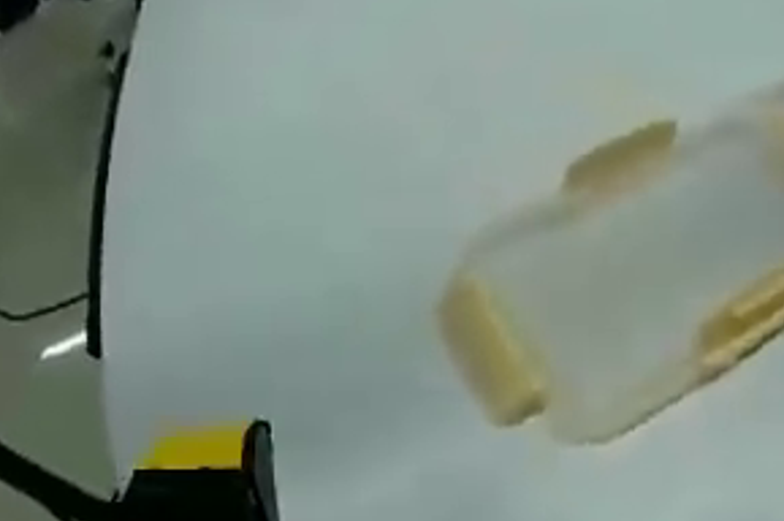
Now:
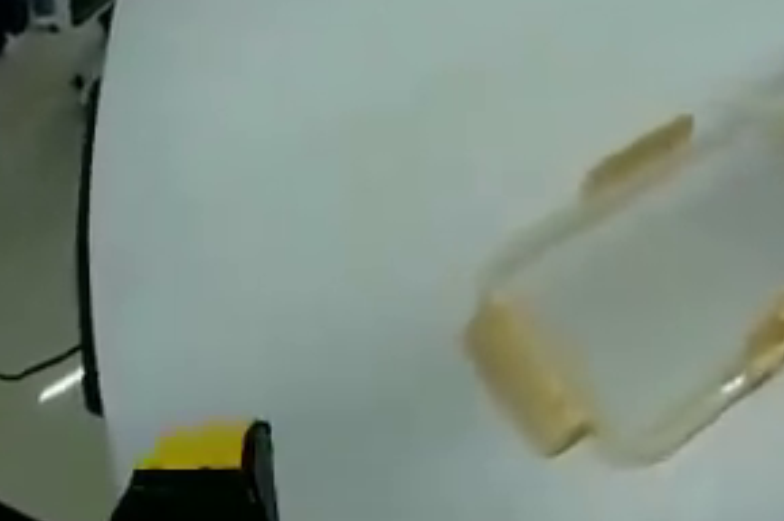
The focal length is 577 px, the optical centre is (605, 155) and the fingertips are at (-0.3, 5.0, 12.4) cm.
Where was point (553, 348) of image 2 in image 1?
[518, 327]
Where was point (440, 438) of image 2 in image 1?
[408, 406]
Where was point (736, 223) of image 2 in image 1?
[706, 228]
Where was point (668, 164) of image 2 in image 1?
[649, 167]
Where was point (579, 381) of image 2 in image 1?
[540, 360]
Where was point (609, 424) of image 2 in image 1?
[563, 403]
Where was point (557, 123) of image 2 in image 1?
[550, 120]
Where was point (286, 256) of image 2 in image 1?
[287, 226]
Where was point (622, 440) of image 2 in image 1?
[576, 419]
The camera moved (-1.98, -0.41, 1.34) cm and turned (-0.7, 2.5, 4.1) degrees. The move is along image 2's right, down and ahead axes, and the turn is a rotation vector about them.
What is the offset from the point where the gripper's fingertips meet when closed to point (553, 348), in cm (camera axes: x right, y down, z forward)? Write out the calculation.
Same point in image 1: (518, 327)
Lens distortion: small
Without the rotation = (518, 327) rotated by (0.7, -2.5, -4.1) degrees = (505, 327)
Shift in x = 505 - 553 = -48 px
Pixels from centre = 505 - 605 = -100 px
Depth = (focal length · move right - pixels from centre · move ahead) / shift = (577 · (-1.98) - (-100) · 1.34) / (-48) = (-1142.46 - (-134)) / (-48) = -1008.46 / (-48) = 21.0 cm
Right of the camera ≈ -2.0 cm
Down from the camera ≈ 7.3 cm
From the fingertips = (right, down, depth) - fingertips = (-2.0, 7.3, 21.0) - (-0.3, 5.0, 12.4) = (-1.7, 2.3, 8.6) cm
Is that point where the fingertips would close? no
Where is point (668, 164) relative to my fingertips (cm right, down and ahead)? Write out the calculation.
Same point in image 1: (649, 167)
Lens distortion: small
Without the rotation = (649, 167) rotated by (0.7, -2.5, -4.1) degrees = (624, 158)
Shift in x = 624 - 668 = -44 px
Pixels from centre = 624 - 605 = 19 px
Depth = (focal length · move right - pixels from centre · move ahead) / shift = (577 · (-1.98) - 19 · 1.34) / (-44) = (-1142.46 - 25.46) / (-44) = -1167.92 / (-44) = 26.5 cm
Right of the camera = (x - centre x) · depth / focal length = (668 - 605) · 26.5 / 577 = 2.9 cm
Down from the camera = (y - centre y) · depth / focal length = (164 - 155) · 26.5 / 577 = 0.4 cm
From the fingertips = (right, down, depth) - fingertips = (2.9, 0.4, 26.5) - (-0.3, 5.0, 12.4) = (3.2, -4.6, 14.1) cm
Is that point where the fingertips would close? no
